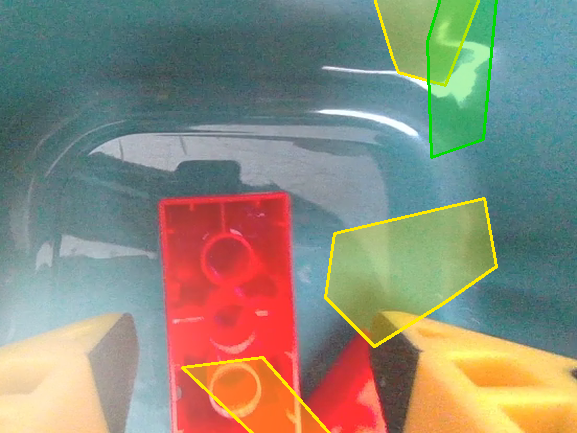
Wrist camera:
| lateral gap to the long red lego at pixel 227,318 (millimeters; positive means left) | 6 |
